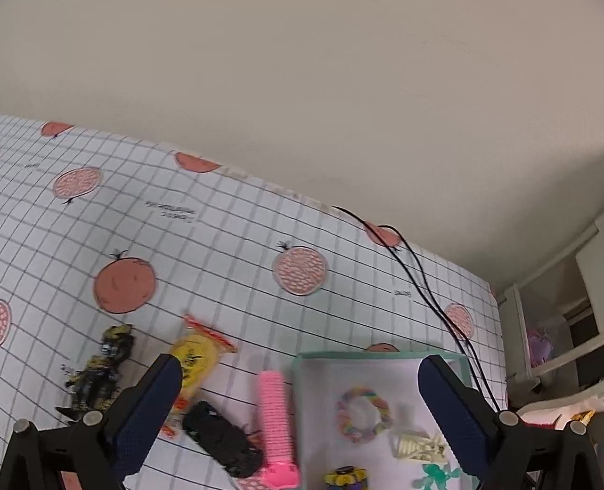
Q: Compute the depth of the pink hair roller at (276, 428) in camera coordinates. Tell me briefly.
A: Roughly 203 millimetres.
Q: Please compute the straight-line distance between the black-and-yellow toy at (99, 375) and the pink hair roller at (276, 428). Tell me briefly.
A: Straight line: 153 millimetres.
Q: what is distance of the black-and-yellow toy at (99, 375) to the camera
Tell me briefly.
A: Around 172 millimetres.
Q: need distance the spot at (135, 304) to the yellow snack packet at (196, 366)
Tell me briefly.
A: I get 94 millimetres.
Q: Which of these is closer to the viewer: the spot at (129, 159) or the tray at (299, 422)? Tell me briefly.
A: Pretty sure it's the tray at (299, 422).
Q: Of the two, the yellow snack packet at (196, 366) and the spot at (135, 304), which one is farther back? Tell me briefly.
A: It would be the spot at (135, 304).
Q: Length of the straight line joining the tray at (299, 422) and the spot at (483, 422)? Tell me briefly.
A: About 190 millimetres.
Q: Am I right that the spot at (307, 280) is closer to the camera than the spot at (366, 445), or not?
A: No.
